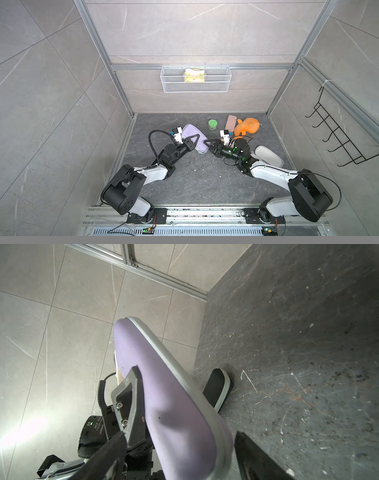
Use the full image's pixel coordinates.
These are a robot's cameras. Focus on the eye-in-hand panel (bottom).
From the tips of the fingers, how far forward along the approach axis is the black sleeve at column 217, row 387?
~239 millimetres
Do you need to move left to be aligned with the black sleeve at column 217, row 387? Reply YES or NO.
NO
